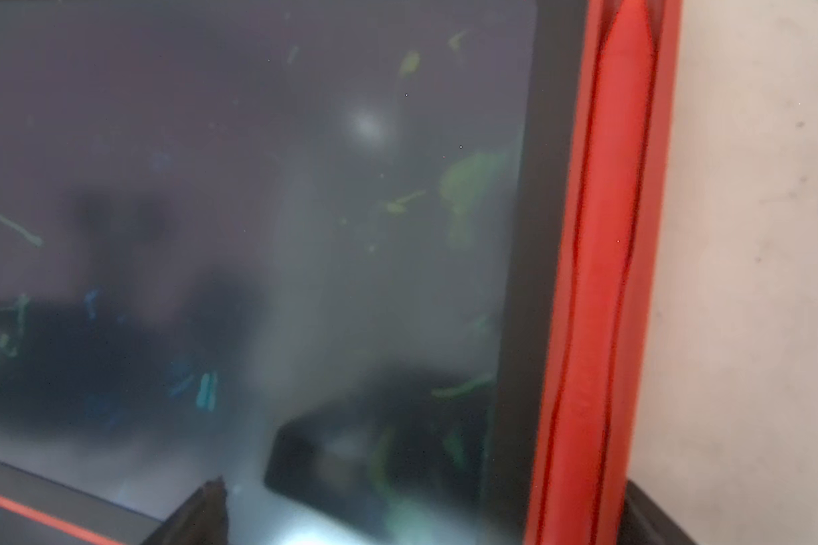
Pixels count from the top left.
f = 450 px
Operator: pos of the red stylus relative to cam, x right, y up, z backward, in inches
Robot: (1.5, 1.2, -3.1)
Operator: Assuming camera axes x right, y up, z backward, what's the position vector of the writing tablet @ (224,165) with respect to the gripper fingertips, in inches?
Robot: (-1.7, 2.7, -0.4)
